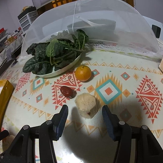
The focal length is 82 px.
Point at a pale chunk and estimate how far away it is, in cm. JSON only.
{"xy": [86, 107], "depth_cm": 11.5}
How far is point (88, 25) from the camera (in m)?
0.291
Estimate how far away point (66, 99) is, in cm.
15.8
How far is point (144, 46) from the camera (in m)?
0.176
